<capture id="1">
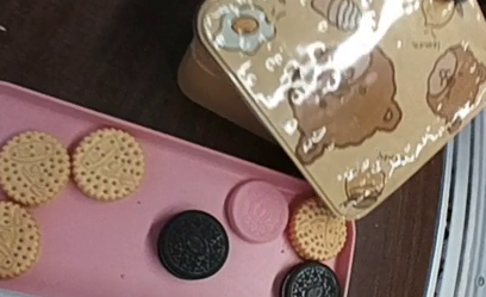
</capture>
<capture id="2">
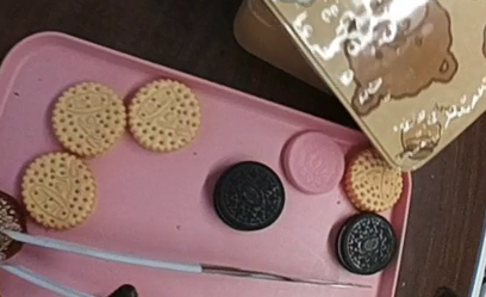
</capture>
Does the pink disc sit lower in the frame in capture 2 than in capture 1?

no

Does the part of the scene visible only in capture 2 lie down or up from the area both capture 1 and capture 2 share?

down

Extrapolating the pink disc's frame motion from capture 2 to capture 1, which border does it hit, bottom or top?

bottom

